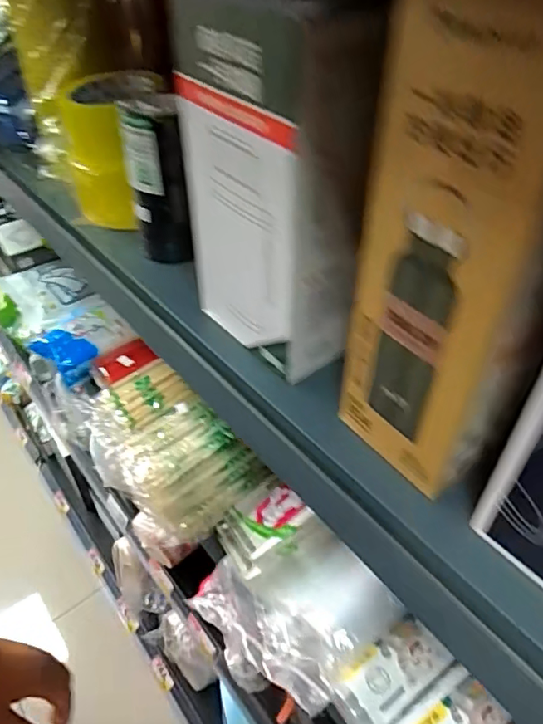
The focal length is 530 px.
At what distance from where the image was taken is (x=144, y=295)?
17.82 inches

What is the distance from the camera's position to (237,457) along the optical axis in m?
0.592

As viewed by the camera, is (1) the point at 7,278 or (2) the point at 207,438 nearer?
(2) the point at 207,438

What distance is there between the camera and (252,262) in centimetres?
35.1

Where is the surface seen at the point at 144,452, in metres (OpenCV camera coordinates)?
(-0.141, 0.101, 0.588)

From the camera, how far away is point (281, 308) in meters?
0.343

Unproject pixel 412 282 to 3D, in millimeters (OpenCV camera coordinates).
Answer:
(66, -37, 248)

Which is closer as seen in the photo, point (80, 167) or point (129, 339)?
point (80, 167)

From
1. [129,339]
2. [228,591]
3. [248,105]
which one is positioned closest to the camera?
[248,105]

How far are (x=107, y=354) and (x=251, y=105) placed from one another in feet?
1.724

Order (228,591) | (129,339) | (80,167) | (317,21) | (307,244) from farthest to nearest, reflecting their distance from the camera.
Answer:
(129,339), (228,591), (80,167), (307,244), (317,21)

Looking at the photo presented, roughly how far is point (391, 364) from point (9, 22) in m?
0.479

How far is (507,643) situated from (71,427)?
0.916 metres

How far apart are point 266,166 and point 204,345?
0.167 metres

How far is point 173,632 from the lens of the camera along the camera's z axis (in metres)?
1.017

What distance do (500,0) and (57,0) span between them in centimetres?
44.7

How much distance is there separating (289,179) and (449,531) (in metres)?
0.216

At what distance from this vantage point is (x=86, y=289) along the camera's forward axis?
2.725 feet

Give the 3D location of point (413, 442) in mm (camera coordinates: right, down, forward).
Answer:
(79, 45, 294)

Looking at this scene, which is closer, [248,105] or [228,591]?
[248,105]

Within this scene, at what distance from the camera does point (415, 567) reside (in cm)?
30.3

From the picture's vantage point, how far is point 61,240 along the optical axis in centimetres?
53.3

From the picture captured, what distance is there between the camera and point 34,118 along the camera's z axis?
546 millimetres
